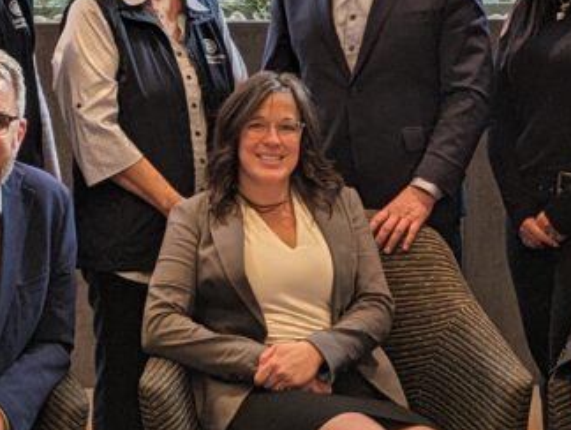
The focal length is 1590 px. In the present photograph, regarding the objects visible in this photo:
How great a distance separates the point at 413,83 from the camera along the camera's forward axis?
137 inches

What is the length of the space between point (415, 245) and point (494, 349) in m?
0.36

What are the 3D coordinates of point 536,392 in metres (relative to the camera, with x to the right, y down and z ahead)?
(0.79, 0.56, 5.04)

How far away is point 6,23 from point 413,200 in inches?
37.1

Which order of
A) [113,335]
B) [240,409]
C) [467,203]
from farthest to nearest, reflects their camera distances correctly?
[467,203]
[113,335]
[240,409]

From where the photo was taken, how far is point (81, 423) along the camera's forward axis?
2.94 meters

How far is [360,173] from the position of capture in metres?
3.51

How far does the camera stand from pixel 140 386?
2952mm

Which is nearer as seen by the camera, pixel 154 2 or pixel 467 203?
pixel 154 2

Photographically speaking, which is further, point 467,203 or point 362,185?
point 467,203

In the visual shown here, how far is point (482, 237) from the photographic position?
485cm

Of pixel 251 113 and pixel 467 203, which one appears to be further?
pixel 467 203

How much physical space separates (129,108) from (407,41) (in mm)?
625

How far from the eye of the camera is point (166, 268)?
124 inches

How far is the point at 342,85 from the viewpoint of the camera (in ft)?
11.5

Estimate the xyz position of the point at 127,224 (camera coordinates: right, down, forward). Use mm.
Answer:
(-342, 20, 3464)

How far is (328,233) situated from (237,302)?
0.23m

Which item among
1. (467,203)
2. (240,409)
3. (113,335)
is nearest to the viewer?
(240,409)

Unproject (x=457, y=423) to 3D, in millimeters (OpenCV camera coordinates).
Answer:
(339, 410, 3151)

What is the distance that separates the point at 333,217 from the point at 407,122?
36 cm

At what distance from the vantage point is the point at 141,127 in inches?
136

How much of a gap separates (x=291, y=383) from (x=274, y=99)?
561 millimetres

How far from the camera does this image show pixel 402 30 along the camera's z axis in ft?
11.4
